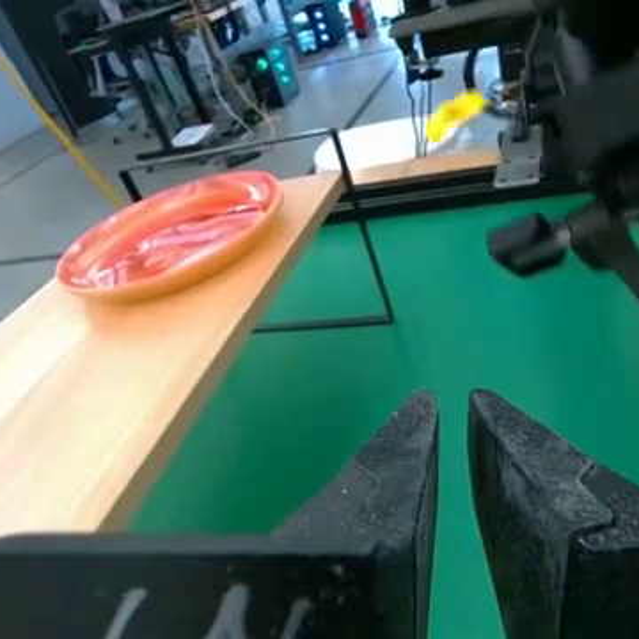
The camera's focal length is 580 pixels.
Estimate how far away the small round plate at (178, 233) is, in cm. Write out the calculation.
True span ≈ 14.8 cm
Edges: (65, 286), (278, 194)
Span in pixels = √((278 − 65)² + (286 − 194)²) = 232 px
Distance = focal length × true span ÷ span in pixels = 580 × 14.8 ÷ 232 = 37.0 cm
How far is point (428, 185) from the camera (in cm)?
73.6
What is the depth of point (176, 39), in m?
3.682
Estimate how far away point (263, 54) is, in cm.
399.3
